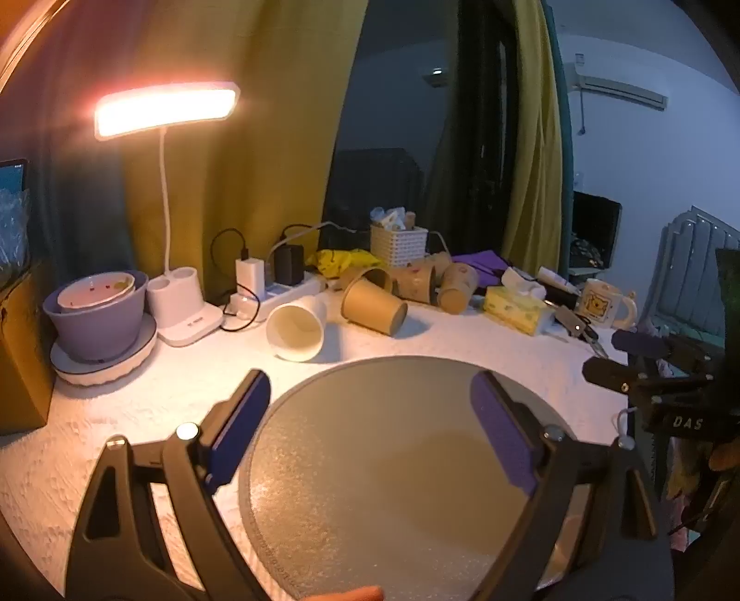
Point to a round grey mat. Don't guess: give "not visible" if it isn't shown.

(393, 463)

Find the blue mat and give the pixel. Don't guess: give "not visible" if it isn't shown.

not visible

